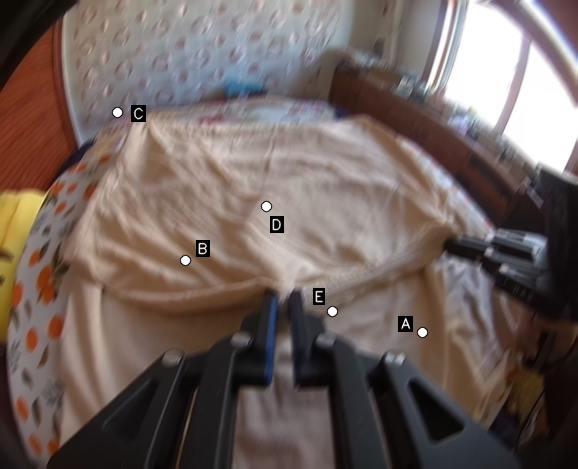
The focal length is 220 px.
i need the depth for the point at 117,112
47.5 inches, roughly.
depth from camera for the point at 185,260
Its depth is about 5.6 inches.
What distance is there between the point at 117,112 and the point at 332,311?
I'd say 81.4 inches.
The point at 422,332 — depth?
It's 5.5 inches away.
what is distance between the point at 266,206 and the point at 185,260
Around 3.2 inches.
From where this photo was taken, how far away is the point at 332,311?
It's roughly 5.7 inches from the lens.
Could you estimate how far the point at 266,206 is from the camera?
Around 7.5 inches.
